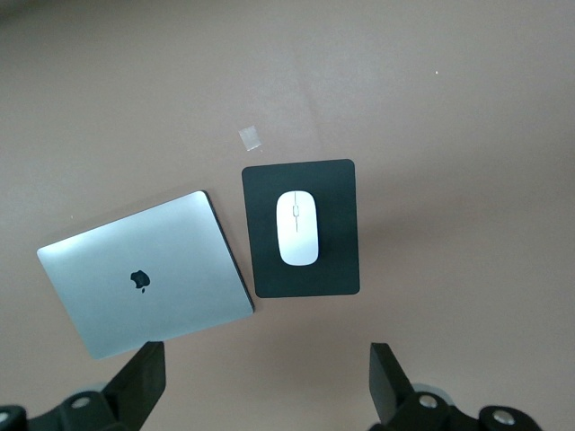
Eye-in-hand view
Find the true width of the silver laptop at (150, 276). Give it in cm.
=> 21.0 cm
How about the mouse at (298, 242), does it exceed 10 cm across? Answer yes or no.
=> no
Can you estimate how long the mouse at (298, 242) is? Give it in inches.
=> 4.4 in
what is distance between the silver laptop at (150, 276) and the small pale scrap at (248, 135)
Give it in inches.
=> 10.6 in
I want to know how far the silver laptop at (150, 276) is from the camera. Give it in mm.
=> 546 mm
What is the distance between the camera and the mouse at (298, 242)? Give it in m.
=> 0.511 m
